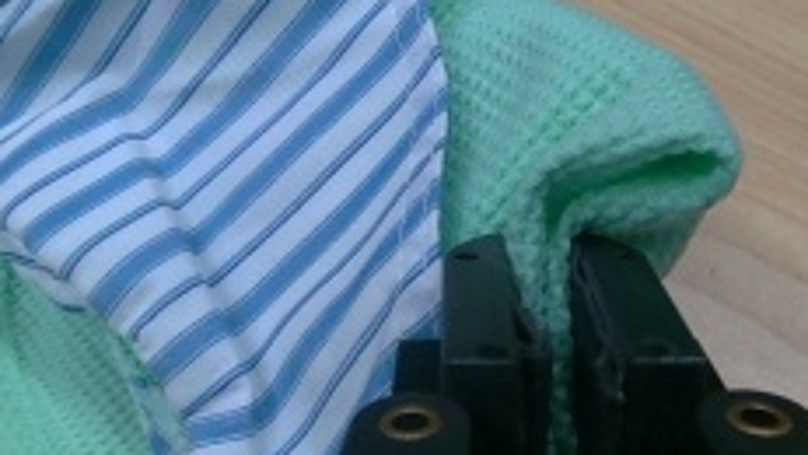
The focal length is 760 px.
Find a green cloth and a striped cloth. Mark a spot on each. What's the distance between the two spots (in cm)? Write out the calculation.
Green cloth: pixel (592, 134), depth ≈ 9.4 cm
Striped cloth: pixel (169, 120), depth ≈ 13.0 cm
Difference in the image plane ≈ 6.7 cm
Depth difference = 13.0 - 9.4 = 3.6 cm
Total distance = √(difference in the image plane² + depth difference²) = √(6.7² + 3.6²) = 7.6 cm
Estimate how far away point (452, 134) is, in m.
0.115
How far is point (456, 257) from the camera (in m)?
0.095
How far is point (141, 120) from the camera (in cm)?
13.0
